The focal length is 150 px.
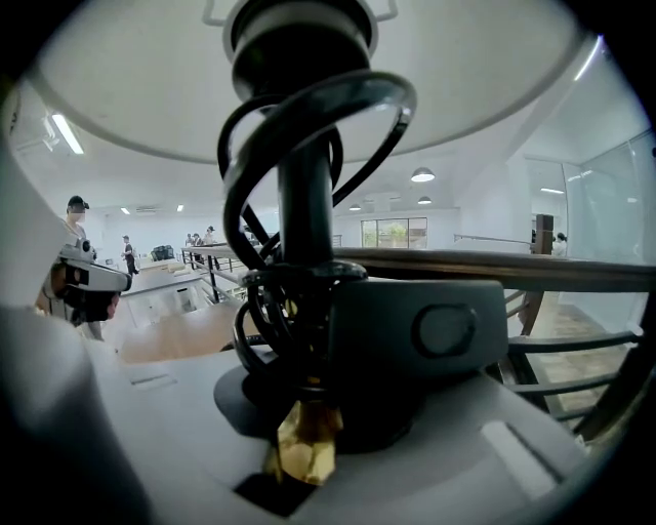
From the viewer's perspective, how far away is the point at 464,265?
0.853 feet

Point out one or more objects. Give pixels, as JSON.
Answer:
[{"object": "lamp", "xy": [422, 175]}]

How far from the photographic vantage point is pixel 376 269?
379mm

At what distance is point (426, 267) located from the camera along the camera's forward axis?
0.31 m
